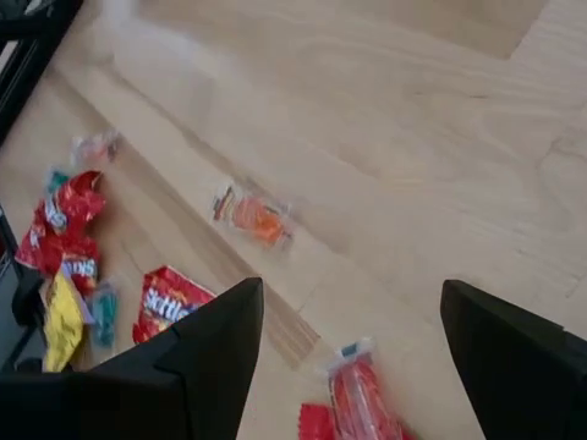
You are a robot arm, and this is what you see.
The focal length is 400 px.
**Distance the end effector must still advance to draw even with the red candy packet located at [173, 297]? Roughly is fine. Tell me briefly.**
15 cm more.

**Where is the red candy packet located at [173, 297] left-right relative to the gripper fingers, and how far? Roughly is fine. Tell me briefly.**
11 cm to the left or so.

**Distance between end-effector fingertips and the yellow packet located at [66, 322]? Roughly is fine. Tell me briefly.**
That's about 31 cm.

